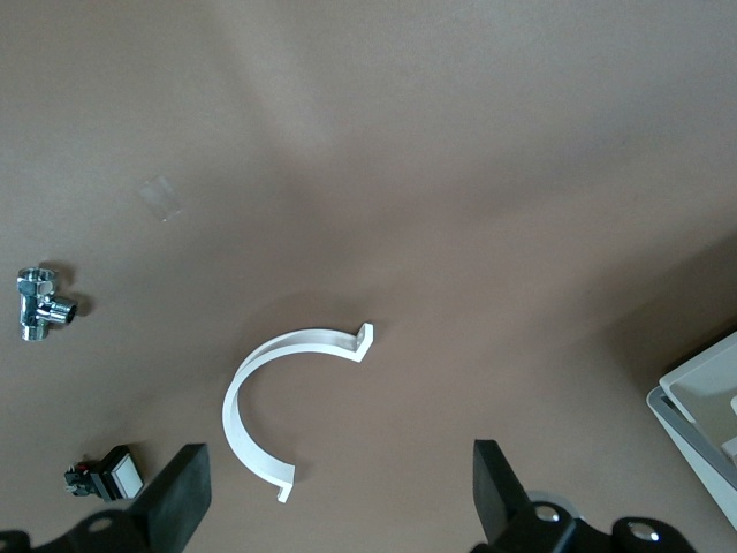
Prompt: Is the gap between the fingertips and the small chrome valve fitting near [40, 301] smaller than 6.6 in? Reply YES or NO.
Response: NO

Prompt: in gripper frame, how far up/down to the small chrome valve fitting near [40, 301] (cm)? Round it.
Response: The gripper should go 3 cm up.

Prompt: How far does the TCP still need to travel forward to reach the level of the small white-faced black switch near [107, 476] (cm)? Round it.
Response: Approx. 22 cm.

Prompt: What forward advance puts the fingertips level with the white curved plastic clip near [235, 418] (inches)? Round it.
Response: 9 in.

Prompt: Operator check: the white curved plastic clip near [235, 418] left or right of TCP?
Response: Pretty sure it's left.

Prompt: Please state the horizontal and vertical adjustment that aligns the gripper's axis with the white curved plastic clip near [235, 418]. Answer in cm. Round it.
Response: The gripper should go 11 cm left and 8 cm down.

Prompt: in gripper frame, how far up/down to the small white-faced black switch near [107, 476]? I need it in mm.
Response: It's 131 mm down in the gripper's frame.

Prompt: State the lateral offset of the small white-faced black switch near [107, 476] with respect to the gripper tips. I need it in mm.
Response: Approximately 226 mm left.

